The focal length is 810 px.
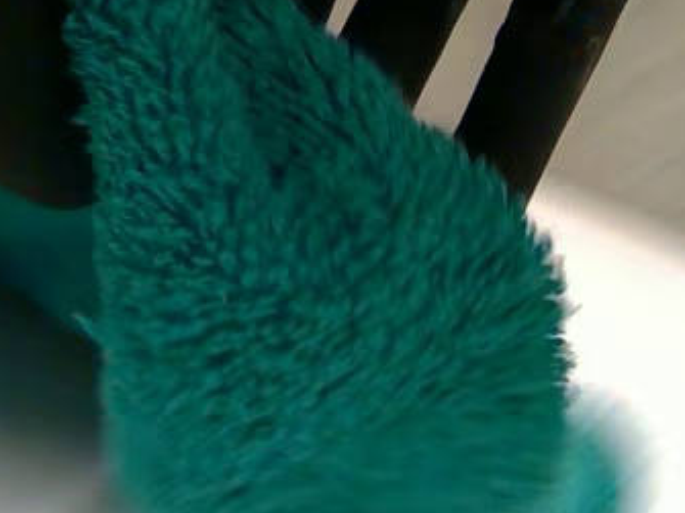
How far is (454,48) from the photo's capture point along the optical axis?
639mm

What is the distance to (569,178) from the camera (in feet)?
2.064

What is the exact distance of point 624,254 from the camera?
1.822 feet

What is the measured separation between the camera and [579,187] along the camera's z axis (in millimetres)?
626

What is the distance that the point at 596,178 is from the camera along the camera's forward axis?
2.035ft

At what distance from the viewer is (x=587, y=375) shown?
413 millimetres

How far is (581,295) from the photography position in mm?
487

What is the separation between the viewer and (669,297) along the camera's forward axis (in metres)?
0.522

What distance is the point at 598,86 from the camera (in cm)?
60.4
